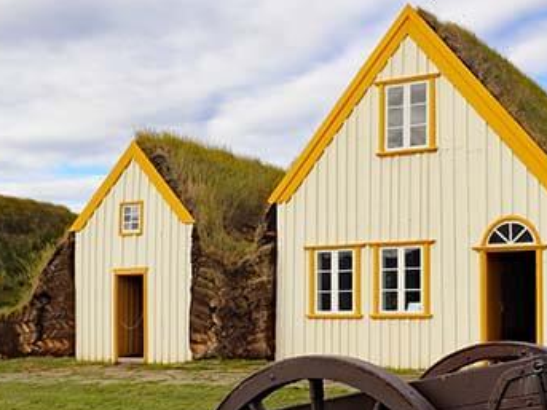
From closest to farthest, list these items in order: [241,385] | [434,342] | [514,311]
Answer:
1. [241,385]
2. [434,342]
3. [514,311]

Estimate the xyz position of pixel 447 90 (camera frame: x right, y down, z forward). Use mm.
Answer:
(3584, -2336, 19538)

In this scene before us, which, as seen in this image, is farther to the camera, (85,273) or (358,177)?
(85,273)

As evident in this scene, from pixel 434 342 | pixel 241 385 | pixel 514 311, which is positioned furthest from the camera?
pixel 514 311

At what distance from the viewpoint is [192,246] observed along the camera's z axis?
2255 cm

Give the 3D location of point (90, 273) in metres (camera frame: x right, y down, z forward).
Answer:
(-4.75, 1.80, 24.29)

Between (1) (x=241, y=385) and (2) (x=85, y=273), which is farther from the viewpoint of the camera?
(2) (x=85, y=273)

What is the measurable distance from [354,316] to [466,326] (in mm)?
2544

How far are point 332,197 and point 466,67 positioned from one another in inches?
154

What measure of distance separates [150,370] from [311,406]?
17.7m

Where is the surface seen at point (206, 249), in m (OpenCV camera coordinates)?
(-1.59, 1.08, 22.30)

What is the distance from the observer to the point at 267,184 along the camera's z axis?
25825 mm

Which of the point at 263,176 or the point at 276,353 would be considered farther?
the point at 263,176

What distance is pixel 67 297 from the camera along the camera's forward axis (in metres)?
24.6

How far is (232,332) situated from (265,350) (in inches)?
37.2

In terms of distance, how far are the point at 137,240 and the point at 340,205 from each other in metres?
5.80

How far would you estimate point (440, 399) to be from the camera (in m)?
3.01

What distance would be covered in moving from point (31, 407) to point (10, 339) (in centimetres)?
1245

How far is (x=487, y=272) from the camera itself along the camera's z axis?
61.0 feet

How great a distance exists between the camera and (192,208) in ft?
75.4

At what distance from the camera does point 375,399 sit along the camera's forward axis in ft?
10.1

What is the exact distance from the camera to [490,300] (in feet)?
61.4

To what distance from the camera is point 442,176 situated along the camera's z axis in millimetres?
19249
